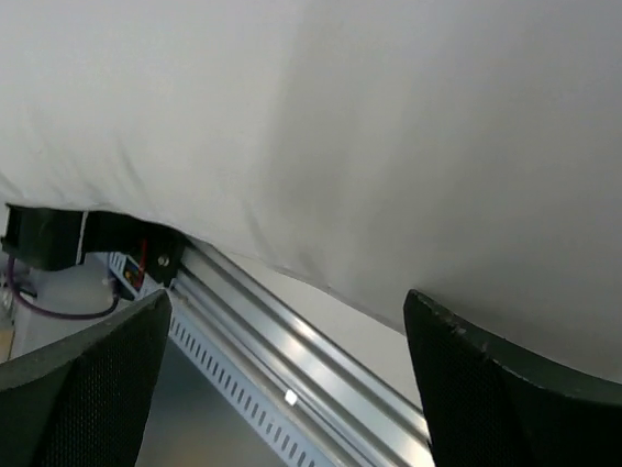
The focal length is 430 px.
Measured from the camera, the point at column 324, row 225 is 17 centimetres away.
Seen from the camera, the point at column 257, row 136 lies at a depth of 17 centimetres.
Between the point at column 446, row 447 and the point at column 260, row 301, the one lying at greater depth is the point at column 260, row 301.
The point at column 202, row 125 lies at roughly 18 centimetres from the camera.
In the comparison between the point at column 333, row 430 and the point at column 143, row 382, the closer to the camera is the point at column 143, row 382.
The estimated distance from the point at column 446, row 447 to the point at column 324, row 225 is 9 centimetres.
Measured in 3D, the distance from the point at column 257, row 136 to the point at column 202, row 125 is 3 centimetres.
